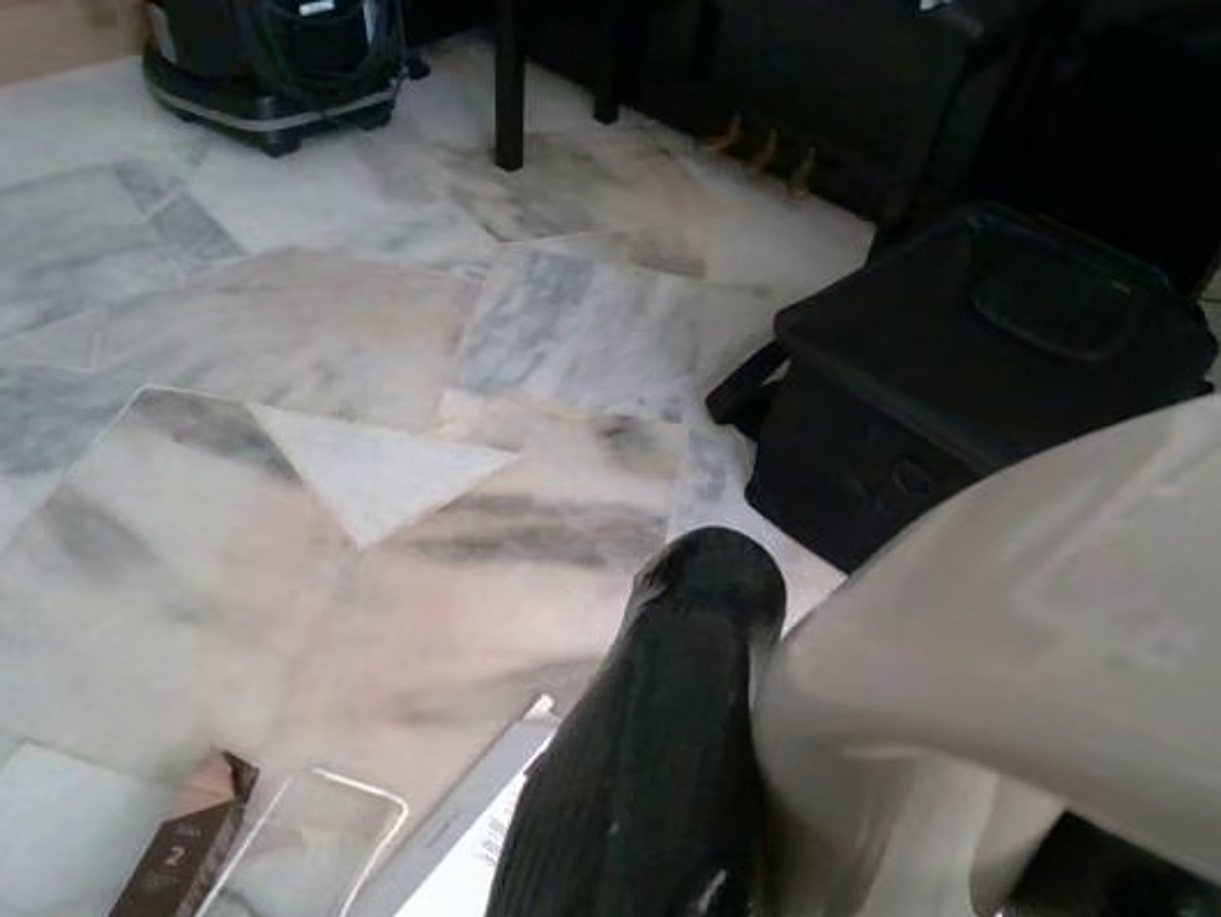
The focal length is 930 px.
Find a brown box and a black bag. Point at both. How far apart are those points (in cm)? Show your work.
Brown box: pixel (167, 888), depth ≈ 67.5 cm
Black bag: pixel (1007, 335), depth ≈ 104.1 cm
Difference across the image ≈ 88.1 cm
Depth difference = 104.1 - 67.5 = 36.6 cm
Straight-line distance = sqrt(difference across the image^2 + depth difference^2) = sqrt(88.1^2 + 36.6^2) = 95.4 cm
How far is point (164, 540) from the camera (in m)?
0.916
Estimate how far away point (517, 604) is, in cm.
94.2
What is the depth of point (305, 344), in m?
1.132
